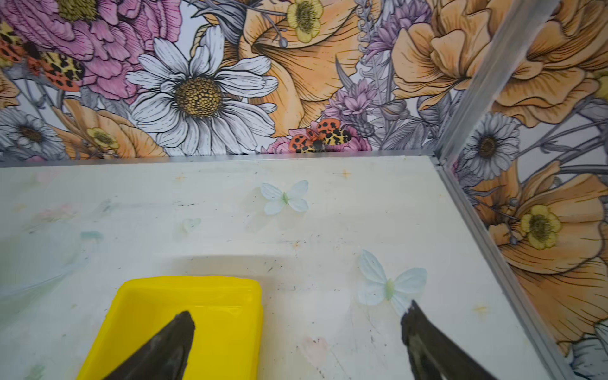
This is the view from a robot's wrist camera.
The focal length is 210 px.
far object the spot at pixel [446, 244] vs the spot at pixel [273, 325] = spot at pixel [446, 244]
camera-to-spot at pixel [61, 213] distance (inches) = 17
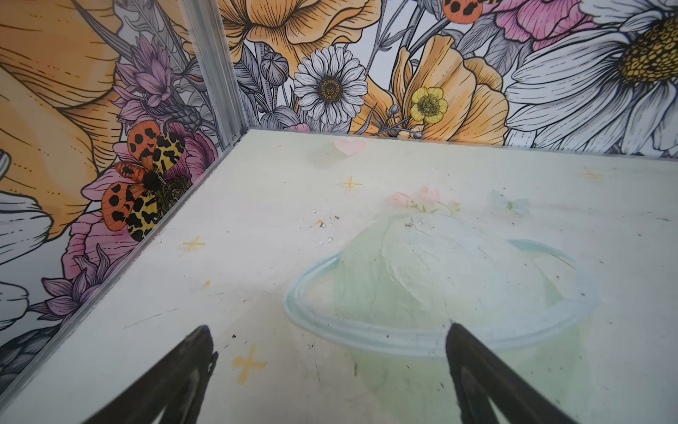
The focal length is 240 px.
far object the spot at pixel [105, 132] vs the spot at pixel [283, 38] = spot at pixel [283, 38]
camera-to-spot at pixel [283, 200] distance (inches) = 12
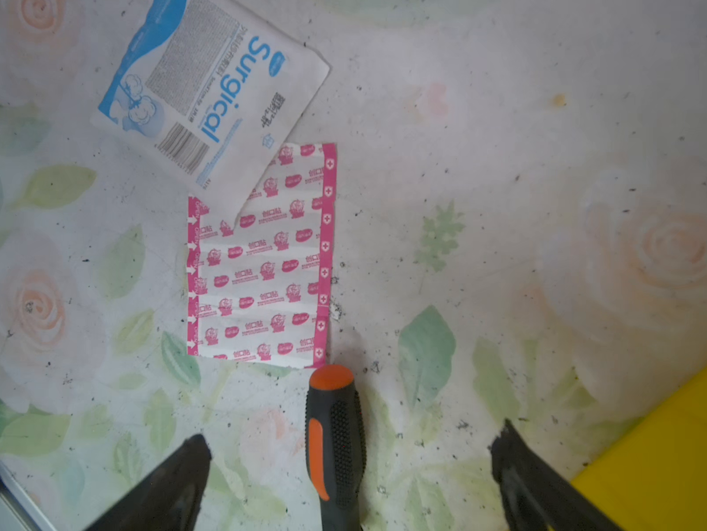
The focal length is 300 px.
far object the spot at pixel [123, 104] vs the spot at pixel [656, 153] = spot at pixel [123, 104]
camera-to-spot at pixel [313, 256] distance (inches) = 7
